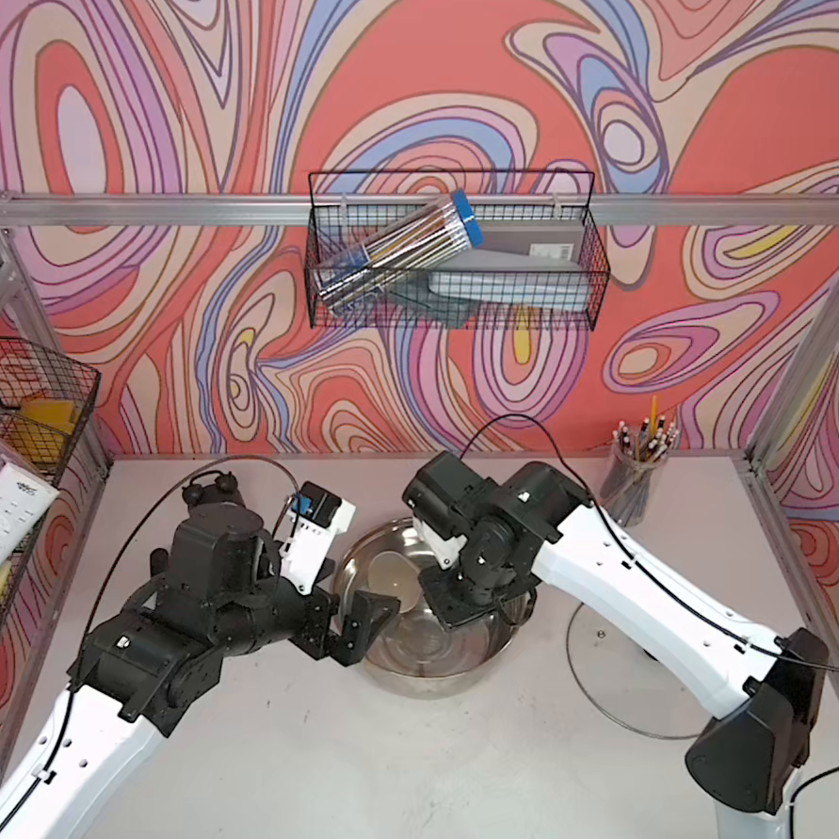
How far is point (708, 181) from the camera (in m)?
0.911
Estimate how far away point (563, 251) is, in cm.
90.2
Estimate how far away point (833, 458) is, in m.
1.067
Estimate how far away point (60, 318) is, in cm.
103.7
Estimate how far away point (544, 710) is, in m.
0.930
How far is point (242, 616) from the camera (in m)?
0.561
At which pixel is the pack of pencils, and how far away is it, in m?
(422, 241), 0.798 m
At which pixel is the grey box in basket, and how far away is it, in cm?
(518, 264), 89.4 cm
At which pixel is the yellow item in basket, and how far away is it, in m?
(43, 427), 0.789 m
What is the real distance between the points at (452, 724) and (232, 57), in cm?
85.7
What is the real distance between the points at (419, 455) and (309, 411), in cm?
21.8
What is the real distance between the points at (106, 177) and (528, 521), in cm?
74.9
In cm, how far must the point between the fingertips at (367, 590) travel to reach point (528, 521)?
21.8
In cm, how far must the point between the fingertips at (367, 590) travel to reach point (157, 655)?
26.1
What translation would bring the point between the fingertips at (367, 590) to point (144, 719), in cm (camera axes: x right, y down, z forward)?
-13.9, 6.2, -23.7
